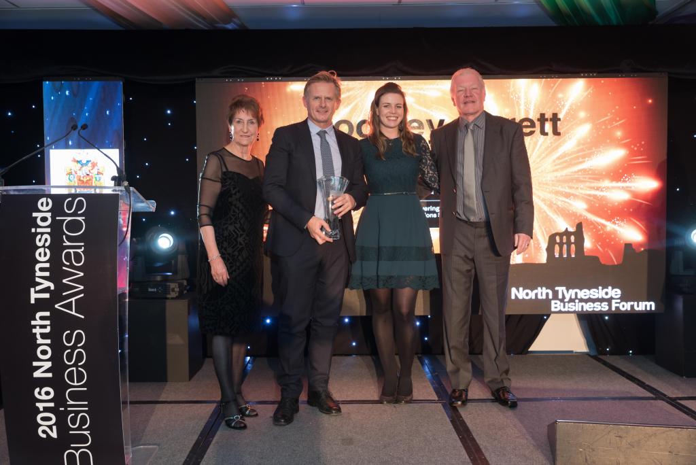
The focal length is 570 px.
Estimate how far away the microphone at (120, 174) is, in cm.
240.1
